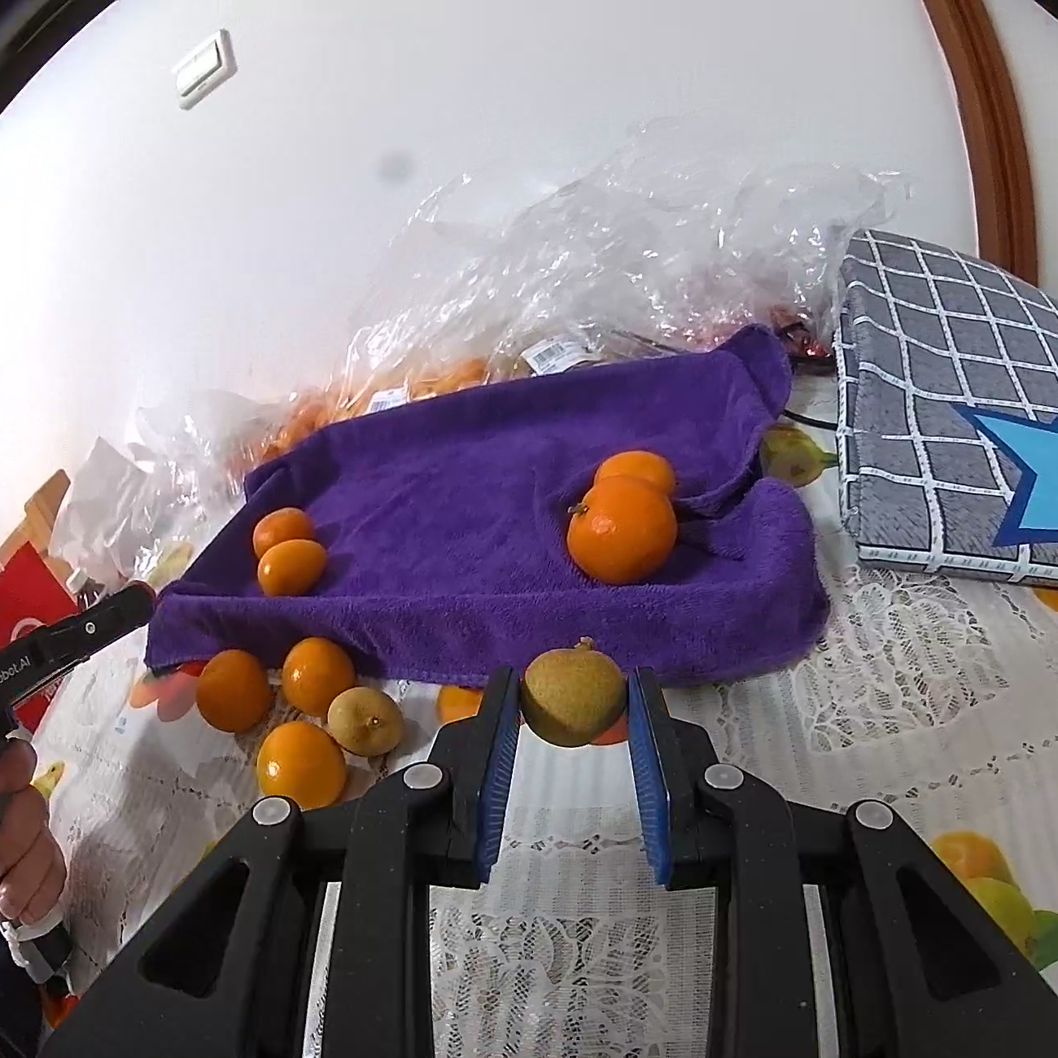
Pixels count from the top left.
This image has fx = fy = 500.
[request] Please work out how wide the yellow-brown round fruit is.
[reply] 0.024 m
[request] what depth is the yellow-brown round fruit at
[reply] 0.107 m
